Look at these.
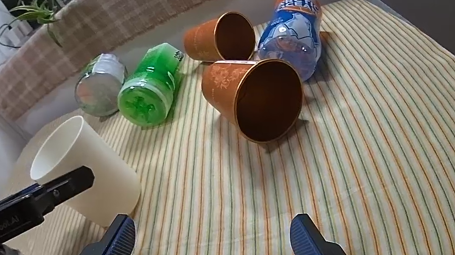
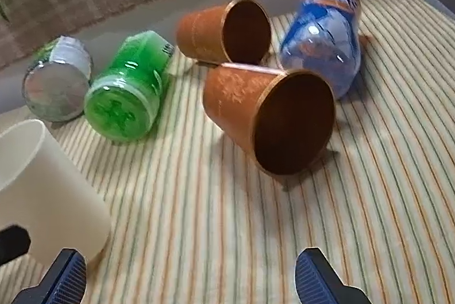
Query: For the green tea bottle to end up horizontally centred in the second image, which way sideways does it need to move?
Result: right
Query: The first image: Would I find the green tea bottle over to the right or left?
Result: left
